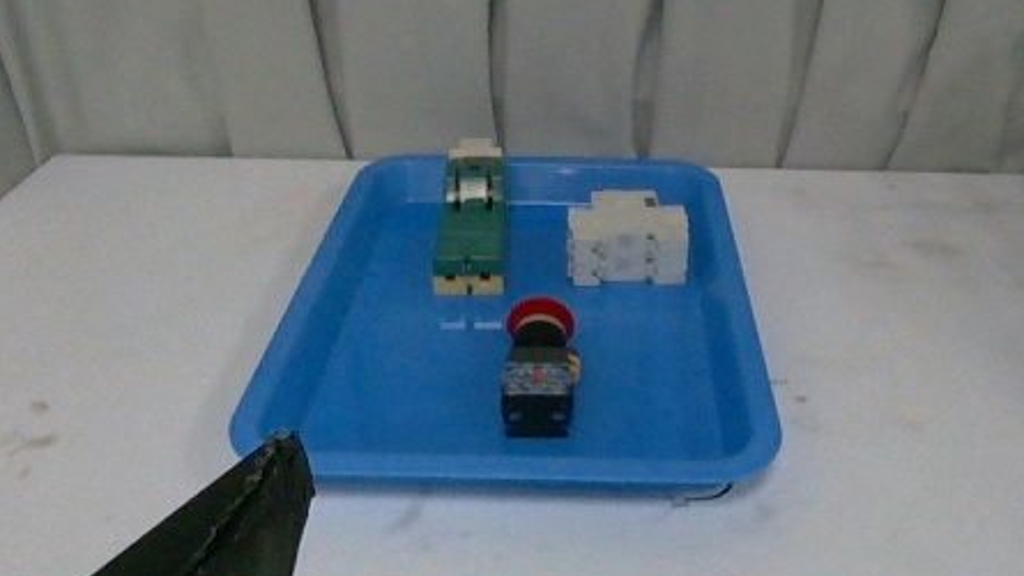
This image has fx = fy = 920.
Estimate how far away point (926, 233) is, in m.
0.68
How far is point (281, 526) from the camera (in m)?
0.09
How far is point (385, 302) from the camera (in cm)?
58.4
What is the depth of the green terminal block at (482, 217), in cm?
59.9
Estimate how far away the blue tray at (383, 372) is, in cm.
51.8
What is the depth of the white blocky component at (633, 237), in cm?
59.0
